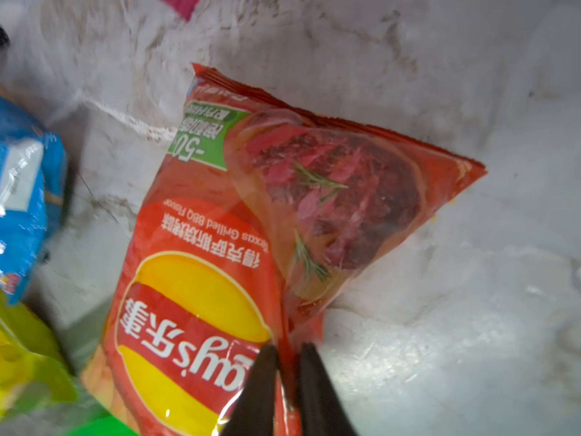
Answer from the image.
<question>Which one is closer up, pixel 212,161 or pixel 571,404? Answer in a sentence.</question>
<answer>Pretty sure it's pixel 212,161.</answer>
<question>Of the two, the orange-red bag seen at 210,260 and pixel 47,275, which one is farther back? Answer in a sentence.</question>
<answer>That would be pixel 47,275.</answer>
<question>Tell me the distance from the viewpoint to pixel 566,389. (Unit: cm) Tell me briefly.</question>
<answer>Close to 13.0 centimeters.</answer>
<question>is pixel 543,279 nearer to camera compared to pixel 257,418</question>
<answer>no</answer>
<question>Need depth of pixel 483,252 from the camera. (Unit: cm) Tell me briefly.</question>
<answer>13.5 centimeters, roughly.</answer>
